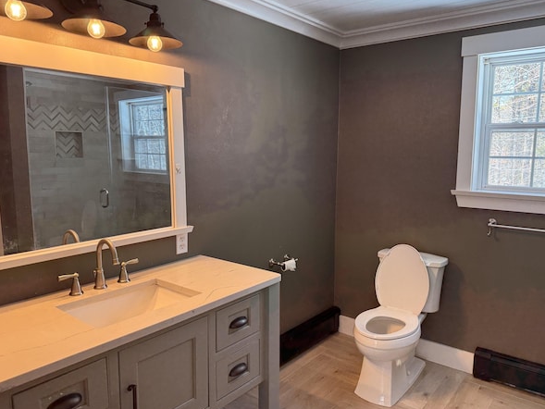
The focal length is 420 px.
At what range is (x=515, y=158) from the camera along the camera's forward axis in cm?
264

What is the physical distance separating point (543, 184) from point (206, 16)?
2.22 meters

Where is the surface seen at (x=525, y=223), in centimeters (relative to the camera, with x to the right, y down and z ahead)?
(154, 12, 255)

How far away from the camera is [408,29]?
9.29ft

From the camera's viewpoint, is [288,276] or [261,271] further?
[288,276]

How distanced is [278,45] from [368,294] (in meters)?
1.94

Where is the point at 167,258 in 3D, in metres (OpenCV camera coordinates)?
(-0.54, 0.28, 2.20)

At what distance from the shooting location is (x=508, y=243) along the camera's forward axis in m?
2.63

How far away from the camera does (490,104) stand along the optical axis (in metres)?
2.69

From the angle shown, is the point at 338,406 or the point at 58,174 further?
the point at 338,406

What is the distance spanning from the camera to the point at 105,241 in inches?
70.4

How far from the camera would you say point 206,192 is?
2342mm

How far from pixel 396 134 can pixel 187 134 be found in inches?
61.1

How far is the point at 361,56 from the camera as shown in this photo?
122 inches

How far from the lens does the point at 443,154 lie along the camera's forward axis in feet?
9.20

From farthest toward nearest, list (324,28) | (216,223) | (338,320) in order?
(338,320) > (324,28) > (216,223)

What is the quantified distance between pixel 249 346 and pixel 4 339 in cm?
95

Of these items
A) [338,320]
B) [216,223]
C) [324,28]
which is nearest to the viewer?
[216,223]

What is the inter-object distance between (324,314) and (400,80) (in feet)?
6.03

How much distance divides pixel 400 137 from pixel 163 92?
170 cm

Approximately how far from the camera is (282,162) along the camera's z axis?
2.81 metres

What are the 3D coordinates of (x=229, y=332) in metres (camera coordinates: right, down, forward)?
(-0.18, 0.54, 1.79)
